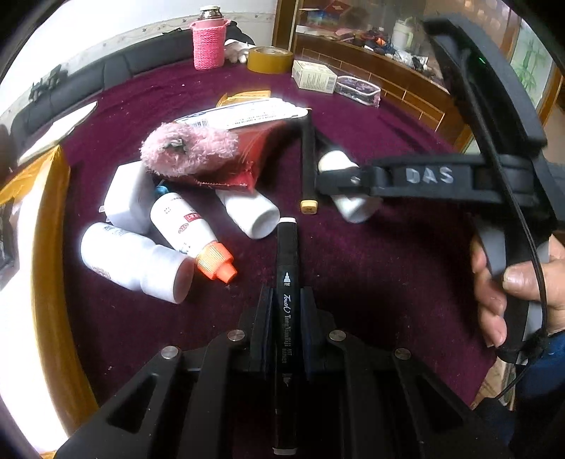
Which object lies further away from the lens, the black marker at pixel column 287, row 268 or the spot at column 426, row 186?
the black marker at pixel column 287, row 268
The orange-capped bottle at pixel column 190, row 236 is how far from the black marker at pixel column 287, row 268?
~6.2 cm
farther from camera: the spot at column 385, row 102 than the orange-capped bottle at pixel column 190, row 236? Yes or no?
yes
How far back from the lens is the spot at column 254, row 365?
~7.0 cm
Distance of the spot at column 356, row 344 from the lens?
~7.5 cm
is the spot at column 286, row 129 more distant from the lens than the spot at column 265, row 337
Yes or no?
yes
